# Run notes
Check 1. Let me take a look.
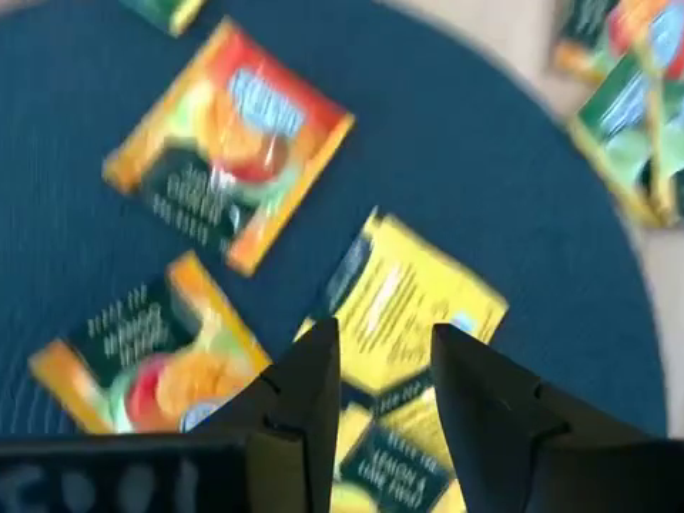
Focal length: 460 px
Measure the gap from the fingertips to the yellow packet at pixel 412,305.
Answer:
8.8 cm
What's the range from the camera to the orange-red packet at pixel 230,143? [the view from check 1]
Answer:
18.0 cm
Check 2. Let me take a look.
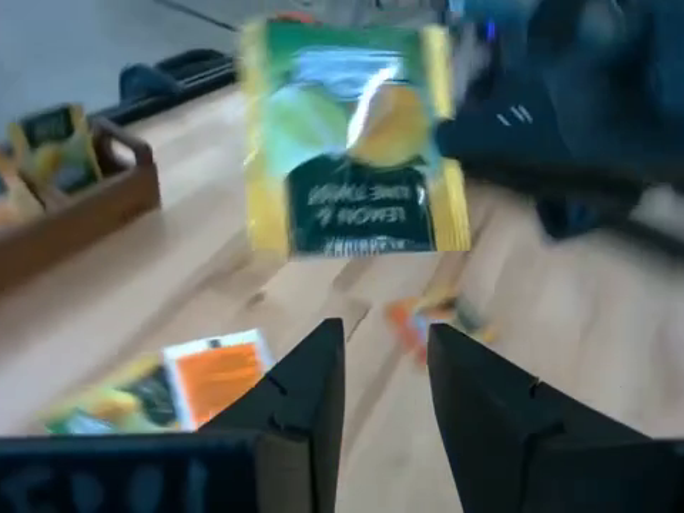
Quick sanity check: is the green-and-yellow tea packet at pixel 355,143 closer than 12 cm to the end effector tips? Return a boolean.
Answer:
True
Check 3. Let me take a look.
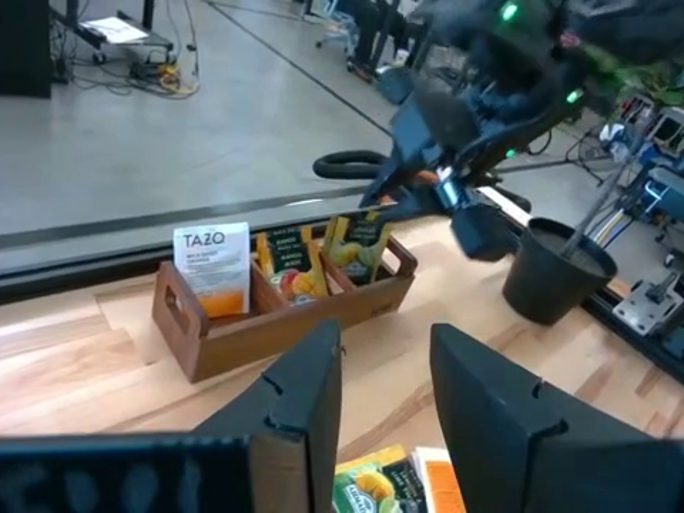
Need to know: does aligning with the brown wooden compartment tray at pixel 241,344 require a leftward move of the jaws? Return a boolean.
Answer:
True
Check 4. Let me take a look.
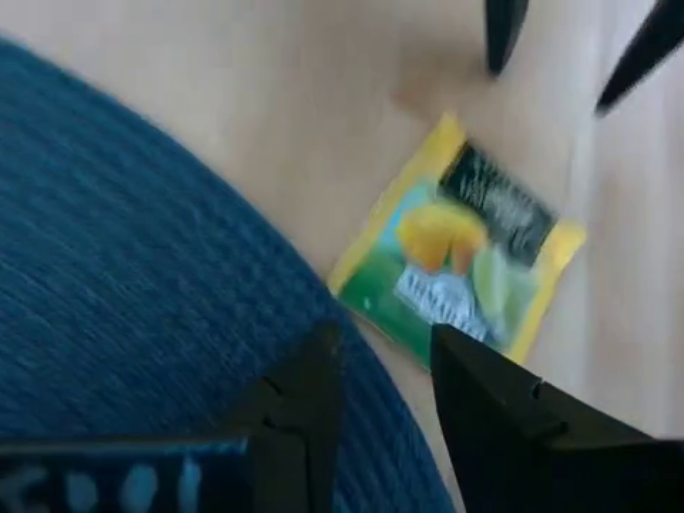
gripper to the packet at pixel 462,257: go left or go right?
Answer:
Right
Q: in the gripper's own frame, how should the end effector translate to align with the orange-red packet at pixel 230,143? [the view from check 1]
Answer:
5.7 cm to the left / 3.7 cm up
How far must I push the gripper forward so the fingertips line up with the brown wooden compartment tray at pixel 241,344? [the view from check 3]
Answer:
22.1 cm
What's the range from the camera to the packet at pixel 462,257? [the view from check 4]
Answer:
14.5 cm
